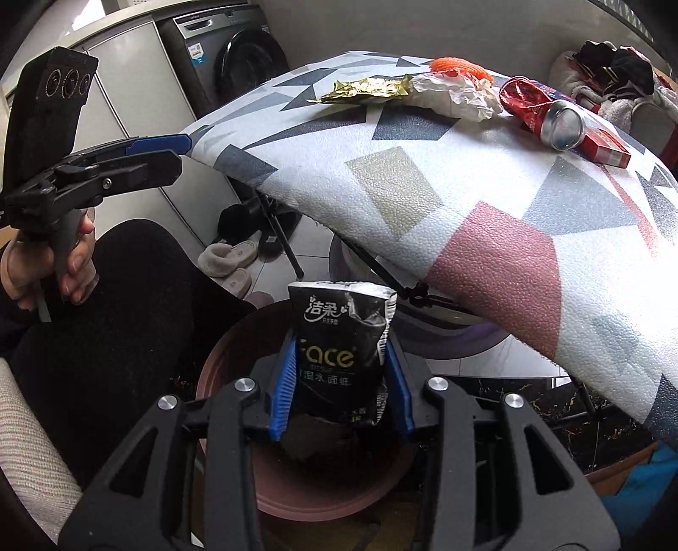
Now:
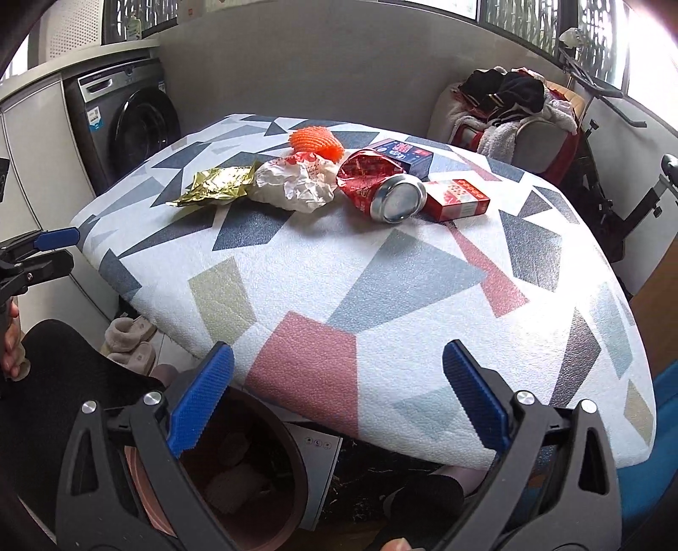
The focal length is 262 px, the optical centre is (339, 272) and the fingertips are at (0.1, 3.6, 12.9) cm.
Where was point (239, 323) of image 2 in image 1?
[421, 204]
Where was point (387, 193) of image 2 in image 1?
[555, 116]
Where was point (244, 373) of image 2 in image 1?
[429, 261]
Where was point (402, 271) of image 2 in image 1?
[575, 192]
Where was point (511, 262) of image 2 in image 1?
[654, 218]
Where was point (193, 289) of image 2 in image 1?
[353, 170]
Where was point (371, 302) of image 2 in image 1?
[557, 211]
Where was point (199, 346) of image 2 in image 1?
[364, 227]
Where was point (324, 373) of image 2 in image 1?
[528, 270]
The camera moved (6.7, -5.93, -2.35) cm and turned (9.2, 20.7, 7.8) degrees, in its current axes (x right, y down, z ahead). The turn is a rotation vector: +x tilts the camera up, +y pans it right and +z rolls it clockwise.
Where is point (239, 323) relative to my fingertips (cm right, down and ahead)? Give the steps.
Match in image 1: (421, 204)
Lens distortion: too large to triangulate
Estimated depth ≈ 19.4 cm
Right of the camera ≈ -7.9 cm
Down from the camera ≈ 4.0 cm
From the fingertips = (right, down, depth) - fingertips = (-7.9, 4.0, 19.4) - (0.1, 3.6, 12.9) = (-8.0, 0.4, 6.5) cm
Between the fingers? no
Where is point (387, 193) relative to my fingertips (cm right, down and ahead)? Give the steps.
Match in image 1: (555, 116)
Lens distortion: too large to triangulate
Estimated depth ≈ 24.3 cm
Right of the camera ≈ 4.6 cm
Down from the camera ≈ -7.7 cm
From the fingertips = (right, down, depth) - fingertips = (4.6, -7.7, 24.3) - (0.1, 3.6, 12.9) = (4.5, -11.3, 11.4) cm
Between the fingers? no
